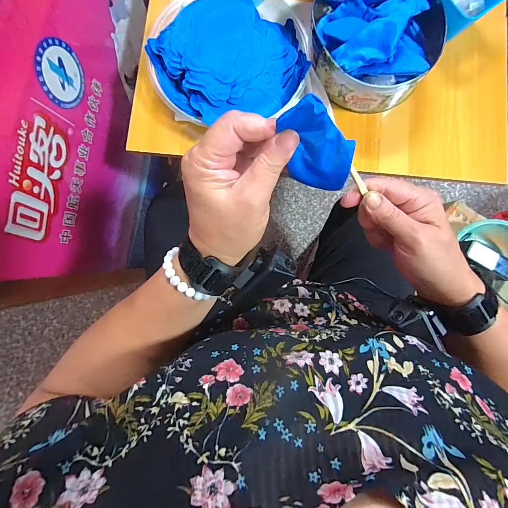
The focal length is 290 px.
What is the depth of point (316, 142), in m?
0.210
